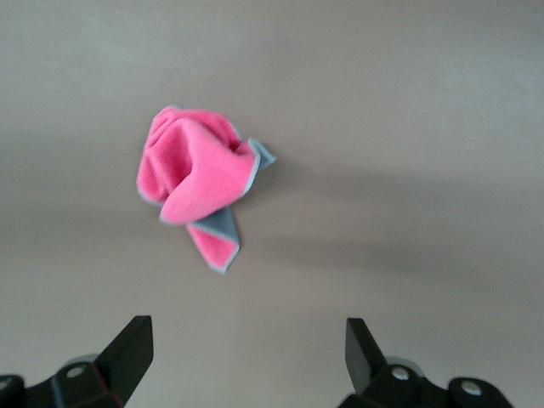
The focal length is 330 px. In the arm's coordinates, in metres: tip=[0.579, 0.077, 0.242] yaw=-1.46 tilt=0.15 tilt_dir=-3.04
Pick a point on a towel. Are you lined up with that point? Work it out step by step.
Towel: pixel (199, 166)
Where the gripper would land: (263, 202)
Error right in the picture ≈ -0.057 m
Error up in the picture ≈ 0.057 m
Picture right, in the arm's axes = (cos(yaw), sin(yaw)) = (cos(-1.46), sin(-1.46)) = (0.111, -0.994)
Picture up, in the arm's axes = (-sin(yaw), cos(yaw)) = (0.994, 0.111)
Move = error right × picture right + error up × picture up = -0.057 × (0.111, -0.994) + 0.057 × (0.994, 0.111) = (0.050, 0.063) m
Target = tip + move = (0.579, 0.077) + (0.050, 0.063) = (0.629, 0.140) m
Length of the move = √(0.050² + 0.063²) = 0.080 m
Lined up (within 0.02 m)? 0.080 ≥ 0.02, so no
